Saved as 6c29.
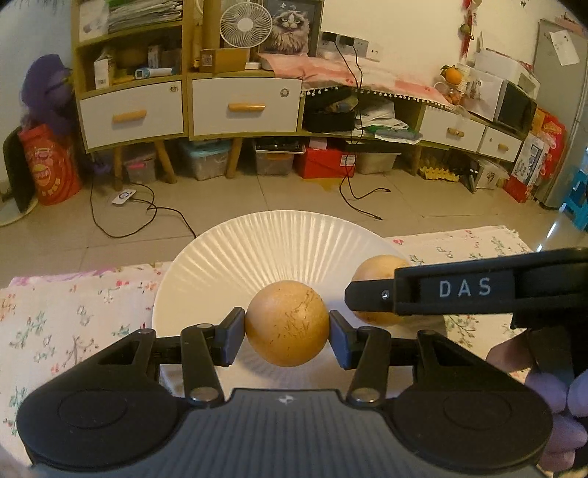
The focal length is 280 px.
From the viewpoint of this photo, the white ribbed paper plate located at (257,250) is 23.5cm away.
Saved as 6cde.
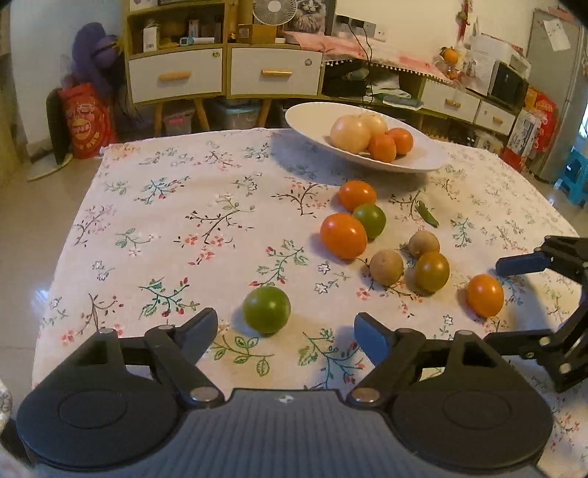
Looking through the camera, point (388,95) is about 103.2cm away.
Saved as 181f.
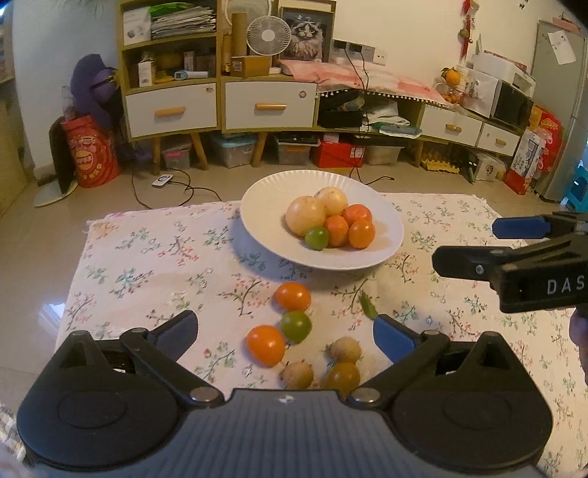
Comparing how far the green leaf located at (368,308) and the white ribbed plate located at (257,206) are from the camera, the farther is the white ribbed plate.
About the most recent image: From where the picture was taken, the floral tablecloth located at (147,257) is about 30.9cm away.
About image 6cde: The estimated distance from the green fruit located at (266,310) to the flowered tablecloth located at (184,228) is 10.6cm.
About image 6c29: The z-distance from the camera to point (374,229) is 85.4cm.
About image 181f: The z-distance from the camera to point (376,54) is 108.1cm.
